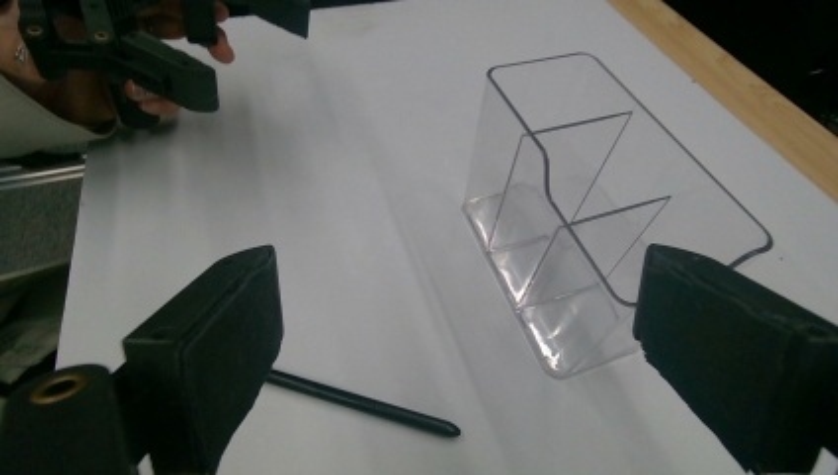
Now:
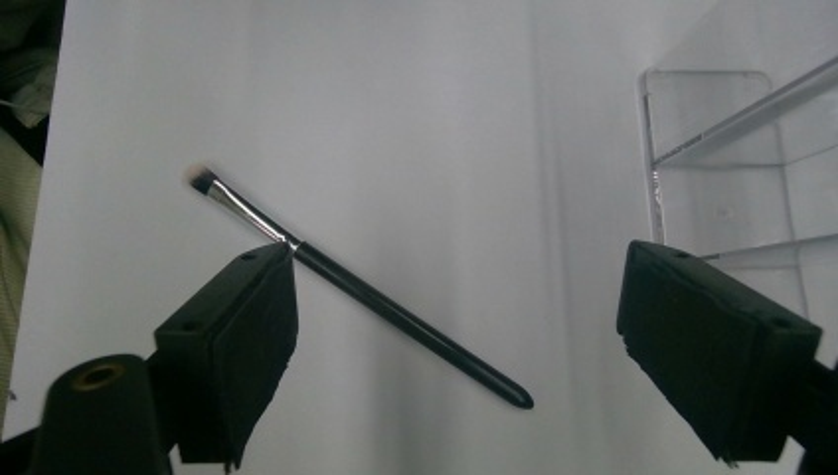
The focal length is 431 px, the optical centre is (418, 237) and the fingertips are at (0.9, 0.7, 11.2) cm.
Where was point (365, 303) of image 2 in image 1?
[319, 397]
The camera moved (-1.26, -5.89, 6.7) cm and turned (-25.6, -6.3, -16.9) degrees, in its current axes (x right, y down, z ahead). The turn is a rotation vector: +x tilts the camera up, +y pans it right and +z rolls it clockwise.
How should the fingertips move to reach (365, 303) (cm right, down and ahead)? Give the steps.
Same point in image 1: (319, 397)
Lens distortion: small
Corrected for the turn = (319, 397) rotated by (25.6, 6.3, 16.9) degrees = (360, 173)
Parallax in y = 173 - 303 = -130 px
Pixels from centre = 173 - 237 = -64 px
Depth = (focal length * move down - pixels from centre * move ahead) / parallax = (431 * (-5.89) - (-64) * 6.7) / (-130) = (-2538.59 - (-428.8)) / (-130) = -2109.79 / (-130) = 16.2 cm
Right of the camera = (x - centre x) * depth / focal length = (365 - 418) * 16.2 / 431 = -2.0 cm
Down from the camera = (y - centre y) * depth / focal length = (303 - 237) * 16.2 / 431 = 2.5 cm
From the fingertips = (right, down, depth) - fingertips = (-2.0, 2.5, 16.2) - (0.9, 0.7, 11.2) = (-2.9, 1.8, 5.0) cm
Would the fingertips close on that exact spot? no
